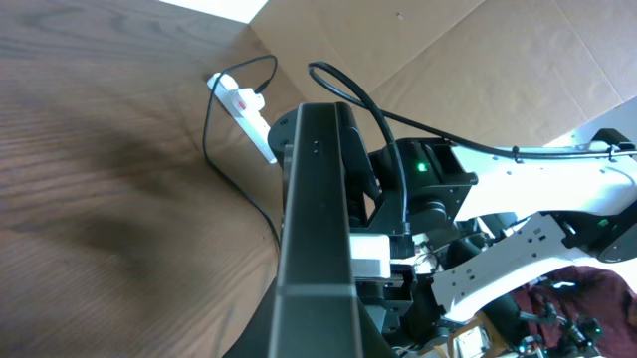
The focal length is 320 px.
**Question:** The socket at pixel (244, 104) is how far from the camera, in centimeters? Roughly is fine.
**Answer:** 61 cm.

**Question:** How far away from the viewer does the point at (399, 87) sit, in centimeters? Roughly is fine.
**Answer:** 96 cm.

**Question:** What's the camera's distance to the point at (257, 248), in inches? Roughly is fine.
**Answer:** 19 in.

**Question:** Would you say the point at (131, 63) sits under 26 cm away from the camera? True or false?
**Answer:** False.

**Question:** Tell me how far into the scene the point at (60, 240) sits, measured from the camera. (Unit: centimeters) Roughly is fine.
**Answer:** 29 cm.

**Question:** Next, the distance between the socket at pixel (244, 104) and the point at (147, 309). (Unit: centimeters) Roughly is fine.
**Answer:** 40 cm.

